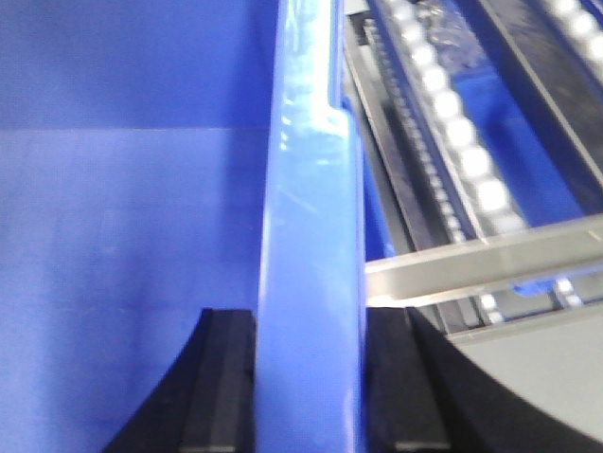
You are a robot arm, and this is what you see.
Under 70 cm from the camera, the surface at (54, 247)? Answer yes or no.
yes
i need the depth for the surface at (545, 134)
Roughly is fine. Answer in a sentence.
In camera coordinates, the surface at (545, 134) has a depth of 38 cm.
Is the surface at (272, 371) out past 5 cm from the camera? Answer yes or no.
yes
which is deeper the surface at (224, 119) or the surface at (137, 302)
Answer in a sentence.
Checking the surface at (224, 119) against the surface at (137, 302), the farther from the camera turns out to be the surface at (224, 119).
